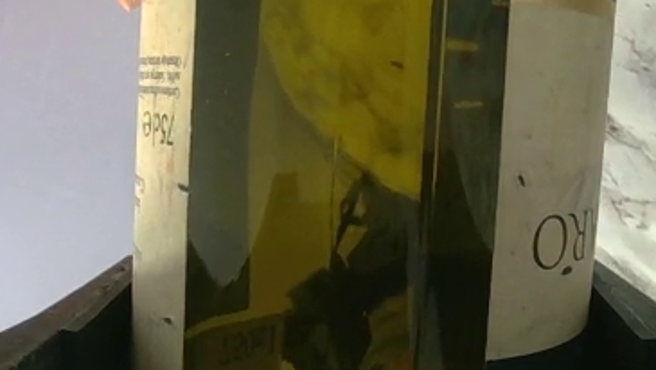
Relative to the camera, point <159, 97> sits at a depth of 10.0 centimeters.
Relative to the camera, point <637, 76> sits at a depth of 21.8 centimeters.
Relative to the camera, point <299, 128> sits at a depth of 9.3 centimeters.
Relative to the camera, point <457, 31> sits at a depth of 9.1 centimeters.
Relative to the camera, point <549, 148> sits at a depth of 9.7 centimeters.
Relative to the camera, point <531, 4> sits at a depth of 9.3 centimeters.
